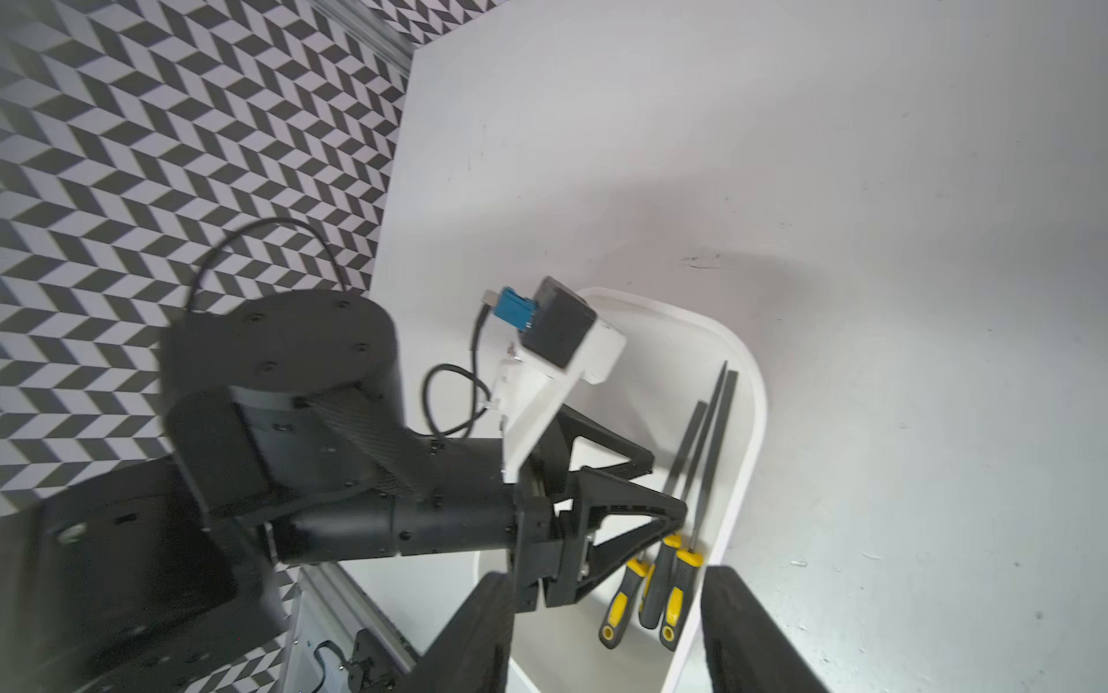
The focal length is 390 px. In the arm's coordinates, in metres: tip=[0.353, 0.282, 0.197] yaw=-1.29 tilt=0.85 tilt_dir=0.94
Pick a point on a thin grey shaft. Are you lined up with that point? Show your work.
Thin grey shaft: at (733, 376)
Going straight down, the gripper lands at: (568, 576)
Error right in the picture: about 0.001 m
Error up in the picture: about 0.065 m
Picture right, in the arm's axes = (cos(yaw), sin(yaw)) = (cos(-1.29), sin(-1.29)) = (0.277, -0.961)
Picture up, in the arm's axes = (-sin(yaw), cos(yaw)) = (0.961, 0.277)
Move = error right * picture right + error up * picture up = 0.001 * (0.277, -0.961) + 0.065 * (0.961, 0.277) = (0.063, 0.017) m
Goal = tip + move = (0.353, 0.282) + (0.063, 0.017) = (0.416, 0.299) m
Distance to move = sqrt(0.063^2 + 0.017^2) = 0.065 m
Lined up (within 0.02 m)? 0.065 >= 0.02, so no
